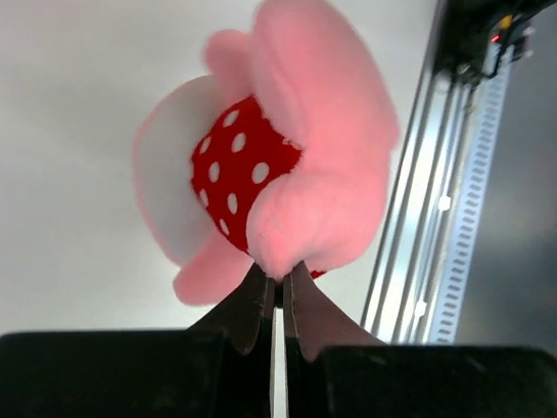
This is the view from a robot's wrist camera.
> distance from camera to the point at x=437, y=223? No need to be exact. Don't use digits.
Forty-nine centimetres
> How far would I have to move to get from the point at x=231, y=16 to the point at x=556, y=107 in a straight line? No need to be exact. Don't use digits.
Forty-eight centimetres
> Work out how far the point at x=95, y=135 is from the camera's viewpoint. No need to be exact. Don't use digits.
Thirty-seven centimetres
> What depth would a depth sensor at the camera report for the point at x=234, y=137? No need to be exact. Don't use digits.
Fifteen centimetres
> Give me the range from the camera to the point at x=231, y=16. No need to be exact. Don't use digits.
Forty-two centimetres
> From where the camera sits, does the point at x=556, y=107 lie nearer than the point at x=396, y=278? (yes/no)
No
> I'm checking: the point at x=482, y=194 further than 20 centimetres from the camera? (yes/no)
Yes
